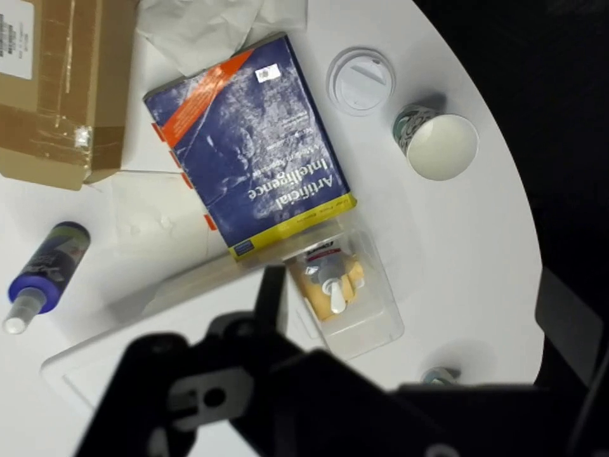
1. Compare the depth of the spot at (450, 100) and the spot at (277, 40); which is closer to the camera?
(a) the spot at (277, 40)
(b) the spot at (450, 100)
(a)
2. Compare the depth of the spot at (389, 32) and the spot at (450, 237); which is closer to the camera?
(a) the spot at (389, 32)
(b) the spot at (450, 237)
(a)
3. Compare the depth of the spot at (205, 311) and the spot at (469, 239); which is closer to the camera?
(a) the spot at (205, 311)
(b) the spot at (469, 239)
(a)
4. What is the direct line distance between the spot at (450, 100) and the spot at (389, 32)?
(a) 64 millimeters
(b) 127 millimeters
(b)
